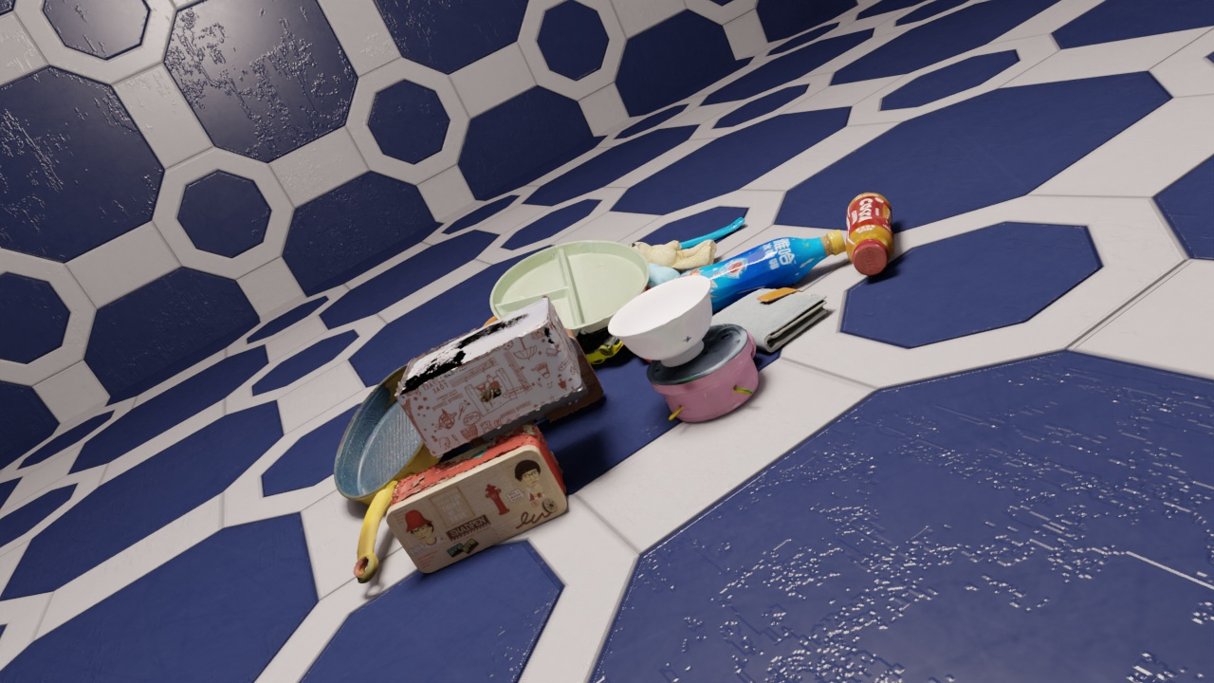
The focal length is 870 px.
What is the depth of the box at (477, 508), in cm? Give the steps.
Edge pixels: (393, 535), (558, 462)
Real span ~ 18.3 cm
Span in pixels = sqrt((558 - 393)**2 + (535 - 462)**2) = 180 px
Distance = focal length * real span / span in pixels = 870 * 18.3 / 180 = 88.5 cm
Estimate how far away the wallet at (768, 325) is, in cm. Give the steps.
Edge pixels: (711, 322), (825, 300)
Real span ~ 13.9 cm
Span in pixels = sqrt((825 - 711)**2 + (322 - 300)**2) = 116 px
Distance = focal length * real span / span in pixels = 870 * 13.9 / 116 = 104.2 cm
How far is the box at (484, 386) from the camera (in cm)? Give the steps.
Edge pixels: (409, 420), (576, 341)
Real span ~ 20.6 cm
Span in pixels = sqrt((576 - 409)**2 + (420 - 341)**2) = 185 px
Distance = focal length * real span / span in pixels = 870 * 20.6 / 185 = 96.9 cm
